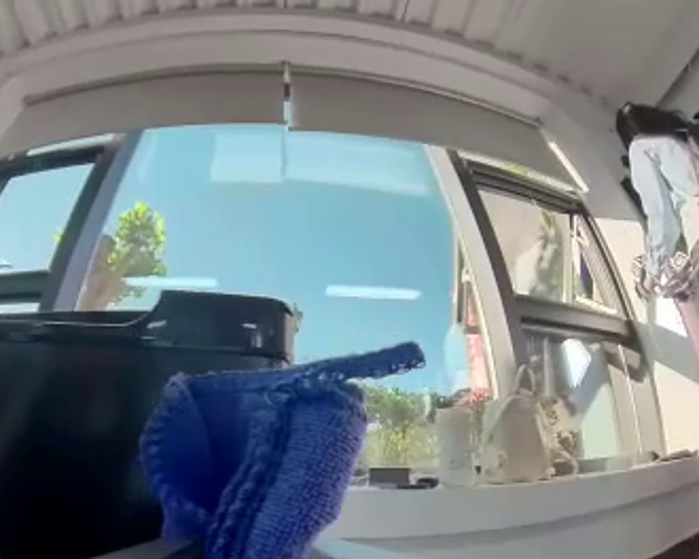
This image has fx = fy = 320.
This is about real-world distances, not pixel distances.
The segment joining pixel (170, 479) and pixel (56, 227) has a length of 161.8 cm.
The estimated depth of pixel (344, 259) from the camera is 132.3 cm.
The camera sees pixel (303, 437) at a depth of 7.7 cm.
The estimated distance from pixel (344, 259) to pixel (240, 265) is 40.8 cm.
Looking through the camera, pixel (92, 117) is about 139.9 cm away.
